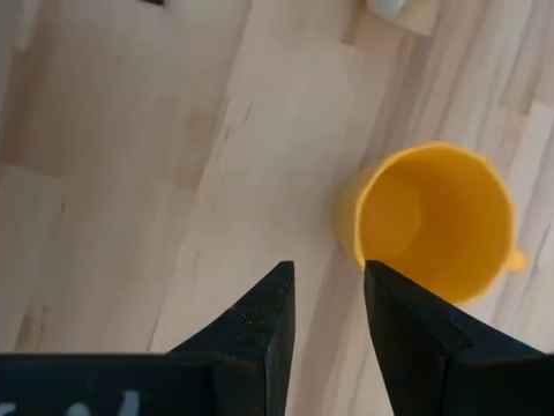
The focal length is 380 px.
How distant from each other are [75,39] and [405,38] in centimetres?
24.1

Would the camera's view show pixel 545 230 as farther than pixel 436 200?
Yes

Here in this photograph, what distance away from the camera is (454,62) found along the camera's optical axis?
284 mm

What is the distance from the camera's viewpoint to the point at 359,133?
0.933ft

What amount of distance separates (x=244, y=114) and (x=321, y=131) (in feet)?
0.193

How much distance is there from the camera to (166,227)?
282 millimetres

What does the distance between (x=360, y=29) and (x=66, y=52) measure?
0.213 meters

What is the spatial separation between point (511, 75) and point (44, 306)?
15.68 inches

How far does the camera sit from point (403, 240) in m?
0.288

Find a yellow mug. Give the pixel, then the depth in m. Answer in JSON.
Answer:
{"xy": [435, 222], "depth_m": 0.265}

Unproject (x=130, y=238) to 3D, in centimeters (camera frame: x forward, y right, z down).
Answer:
(28.2, -10.7, 2.3)

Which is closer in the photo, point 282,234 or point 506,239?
point 506,239

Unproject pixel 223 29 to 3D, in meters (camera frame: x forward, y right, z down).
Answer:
(0.276, -0.039, -0.130)

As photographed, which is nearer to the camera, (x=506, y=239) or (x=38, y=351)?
(x=506, y=239)

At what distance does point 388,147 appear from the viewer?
0.286m

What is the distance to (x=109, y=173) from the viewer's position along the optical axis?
0.278m

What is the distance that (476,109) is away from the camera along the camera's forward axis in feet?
0.941

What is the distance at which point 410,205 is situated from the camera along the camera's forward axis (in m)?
0.286
